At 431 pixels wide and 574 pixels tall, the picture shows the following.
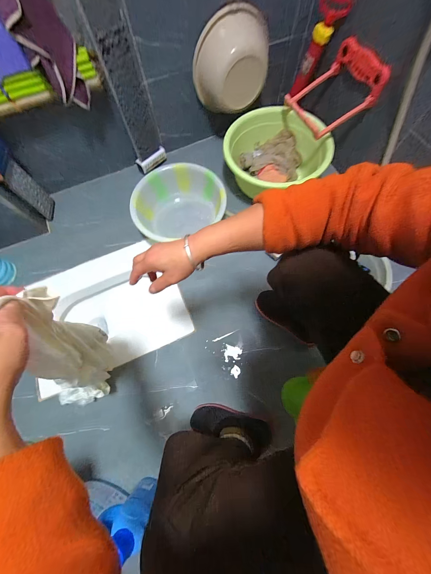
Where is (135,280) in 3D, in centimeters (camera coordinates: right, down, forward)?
(-13.7, -1.2, 37.4)

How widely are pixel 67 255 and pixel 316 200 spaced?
973 millimetres

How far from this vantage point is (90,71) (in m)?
0.645

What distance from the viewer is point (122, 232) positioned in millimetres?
914

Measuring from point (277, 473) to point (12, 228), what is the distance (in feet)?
3.756

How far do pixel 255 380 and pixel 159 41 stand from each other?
3.765 feet

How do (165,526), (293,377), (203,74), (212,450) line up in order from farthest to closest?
(203,74) > (293,377) > (212,450) > (165,526)

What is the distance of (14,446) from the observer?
15.0 cm

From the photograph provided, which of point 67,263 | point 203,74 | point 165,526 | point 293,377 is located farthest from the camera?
point 67,263

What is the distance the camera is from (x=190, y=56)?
0.821m

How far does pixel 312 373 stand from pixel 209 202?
0.775 m

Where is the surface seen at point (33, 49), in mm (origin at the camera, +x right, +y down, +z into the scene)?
(-466, -608, 558)

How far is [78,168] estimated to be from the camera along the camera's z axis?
0.914 m

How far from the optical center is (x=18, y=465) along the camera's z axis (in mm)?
145

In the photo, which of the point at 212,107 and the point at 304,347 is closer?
the point at 304,347

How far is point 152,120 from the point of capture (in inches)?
35.17

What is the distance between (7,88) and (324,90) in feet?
3.452

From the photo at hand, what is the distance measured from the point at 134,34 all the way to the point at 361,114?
770 mm

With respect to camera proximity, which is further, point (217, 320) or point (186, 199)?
point (186, 199)

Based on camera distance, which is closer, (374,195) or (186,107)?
(374,195)

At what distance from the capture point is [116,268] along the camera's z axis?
862 mm

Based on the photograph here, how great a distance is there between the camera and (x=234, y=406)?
26.88 inches

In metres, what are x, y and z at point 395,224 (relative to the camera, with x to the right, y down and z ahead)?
(0.190, -0.066, 0.231)
